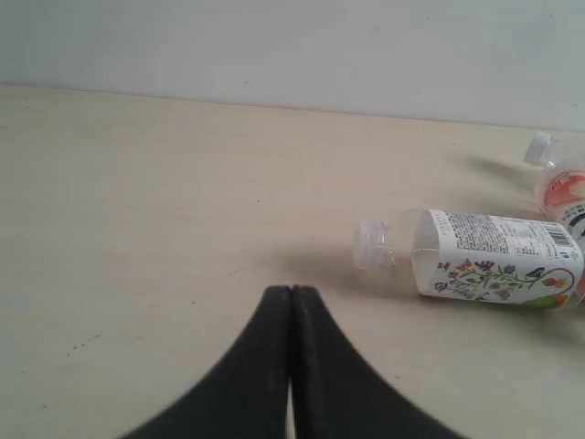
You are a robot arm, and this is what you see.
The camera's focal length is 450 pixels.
The spot at (313, 174) is how far from the flowered white label seen at (494, 259)?
Just about 9.1in.
Need depth of the spot at (136, 271) from the camera.
Estimated at 14.3in.
How far apart, point to point, are the spot at (136, 271) and the spot at (171, 422)?
It's about 12.7in.
Find the depth of the flowered white label seen at (494, 259).
It's roughly 13.3in from the lens.
Tell me how far into the scene the spot at (171, 422) sits, measured from the camera.
Estimated at 2.4in.
How far does the spot at (354, 299) sit from the spot at (516, 407)?
My estimate is 5.1in.
Which sits further from the lens, the spot at (516, 407) or the spot at (276, 375)?
It's the spot at (516, 407).
